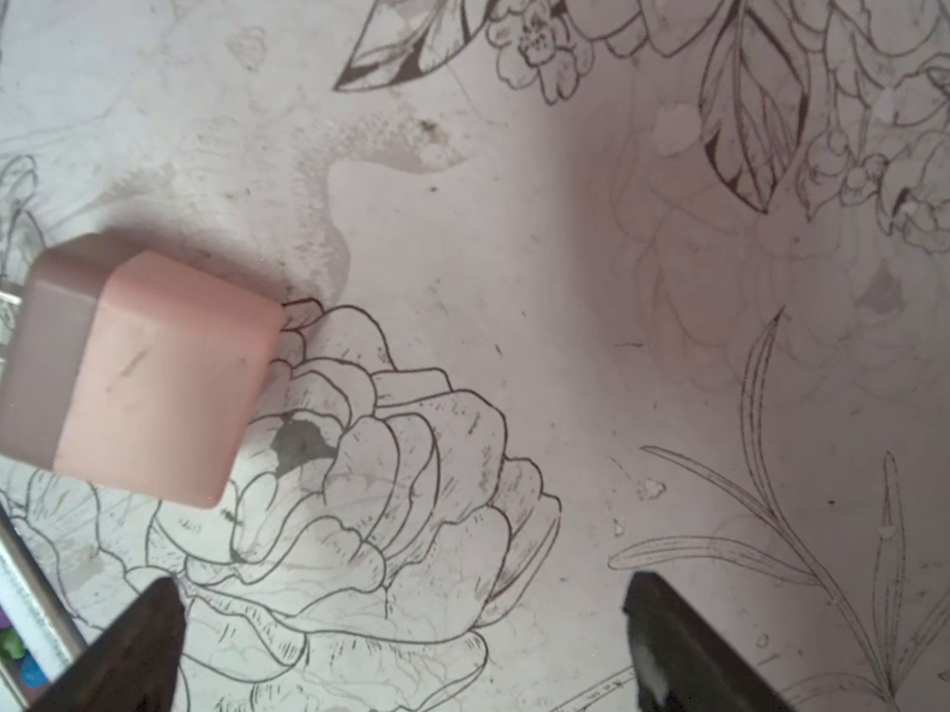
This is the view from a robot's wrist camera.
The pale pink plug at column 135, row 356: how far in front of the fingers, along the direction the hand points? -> Roughly 2.5 centimeters
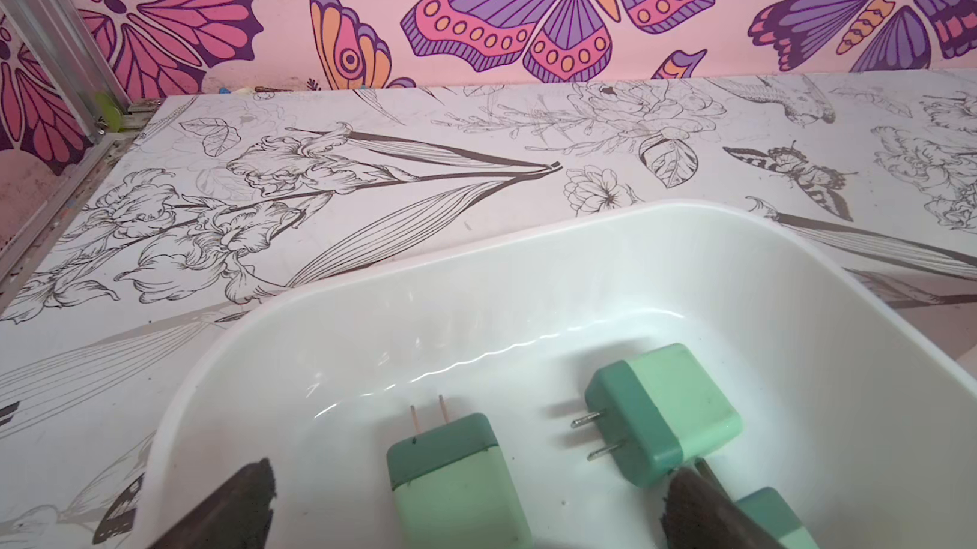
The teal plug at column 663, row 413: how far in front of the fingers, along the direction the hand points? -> Roughly 5.5 centimeters
